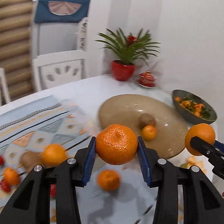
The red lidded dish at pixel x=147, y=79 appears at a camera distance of sixty-three centimetres.
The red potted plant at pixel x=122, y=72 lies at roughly sixty-six centimetres from the camera.
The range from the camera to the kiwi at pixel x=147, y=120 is thirty-five centimetres.
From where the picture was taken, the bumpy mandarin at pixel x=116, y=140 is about ten centimetres away.
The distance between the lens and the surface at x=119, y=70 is sixty-five centimetres.
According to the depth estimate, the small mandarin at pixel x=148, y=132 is thirty-two centimetres from the camera.
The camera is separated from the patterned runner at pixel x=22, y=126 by twenty-eight centimetres.
